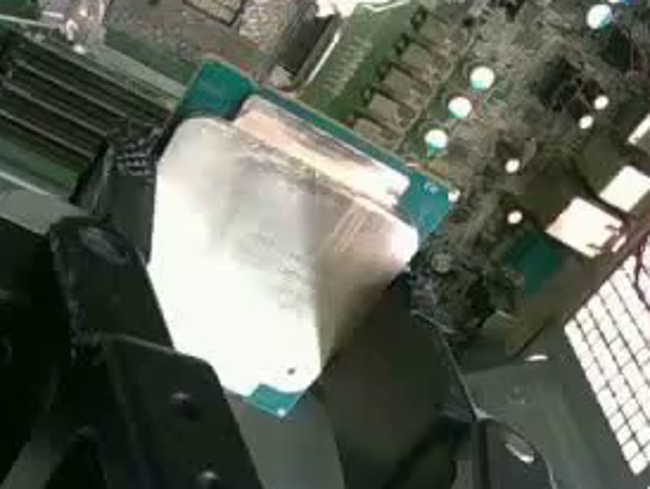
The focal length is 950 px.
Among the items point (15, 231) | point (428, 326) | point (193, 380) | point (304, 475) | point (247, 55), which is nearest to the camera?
point (193, 380)

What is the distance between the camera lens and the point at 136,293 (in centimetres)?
10.4

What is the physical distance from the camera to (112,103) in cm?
32.9

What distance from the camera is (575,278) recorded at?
1.177 ft

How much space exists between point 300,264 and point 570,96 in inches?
8.64

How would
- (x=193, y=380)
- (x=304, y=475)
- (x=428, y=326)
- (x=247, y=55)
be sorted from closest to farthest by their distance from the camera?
(x=193, y=380), (x=428, y=326), (x=304, y=475), (x=247, y=55)

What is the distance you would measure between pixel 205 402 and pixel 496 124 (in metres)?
0.278

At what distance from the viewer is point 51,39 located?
31.6cm

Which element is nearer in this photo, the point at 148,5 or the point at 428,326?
the point at 428,326

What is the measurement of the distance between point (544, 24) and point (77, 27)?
156mm

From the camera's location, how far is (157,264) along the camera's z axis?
135 mm

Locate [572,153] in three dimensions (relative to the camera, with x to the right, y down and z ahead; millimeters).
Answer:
(88, -32, 357)

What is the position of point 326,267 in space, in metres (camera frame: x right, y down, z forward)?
(0.000, 0.004, 0.145)

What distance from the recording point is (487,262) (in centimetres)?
38.1

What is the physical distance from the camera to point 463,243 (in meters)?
0.375

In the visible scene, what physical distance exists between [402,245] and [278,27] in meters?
0.188

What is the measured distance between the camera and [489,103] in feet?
1.131

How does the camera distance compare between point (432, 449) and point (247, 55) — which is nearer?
point (432, 449)

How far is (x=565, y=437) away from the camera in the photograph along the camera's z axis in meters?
0.315

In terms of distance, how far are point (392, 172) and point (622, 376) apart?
7.73 inches

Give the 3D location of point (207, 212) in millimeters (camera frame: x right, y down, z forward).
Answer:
(-17, -5, 137)

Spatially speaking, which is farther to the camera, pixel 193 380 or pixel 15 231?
pixel 15 231

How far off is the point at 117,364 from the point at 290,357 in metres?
0.065
